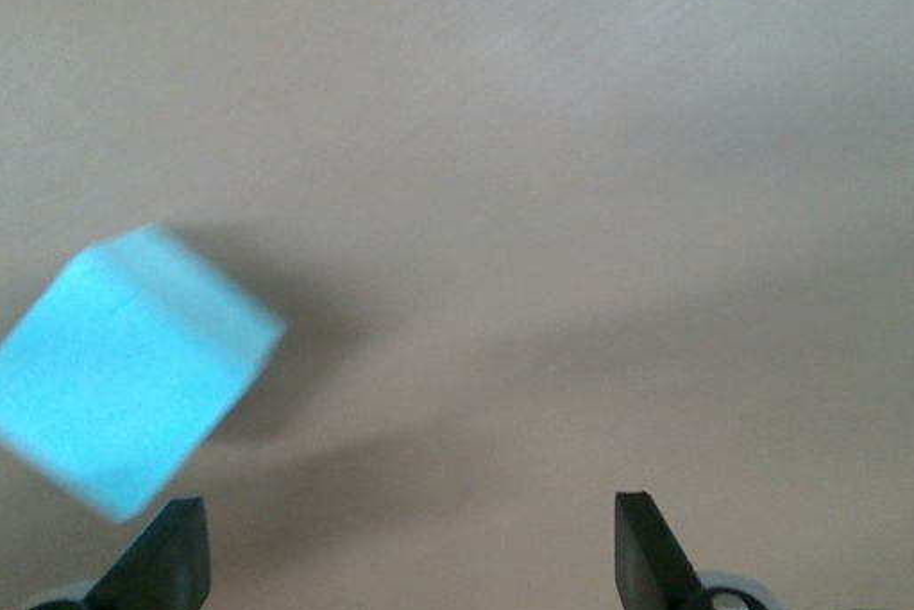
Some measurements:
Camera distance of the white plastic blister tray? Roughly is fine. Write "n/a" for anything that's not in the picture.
n/a
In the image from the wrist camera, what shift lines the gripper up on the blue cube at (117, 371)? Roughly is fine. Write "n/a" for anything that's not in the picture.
9 centimeters left; 2 centimeters up
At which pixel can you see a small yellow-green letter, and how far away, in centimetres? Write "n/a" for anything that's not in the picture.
n/a
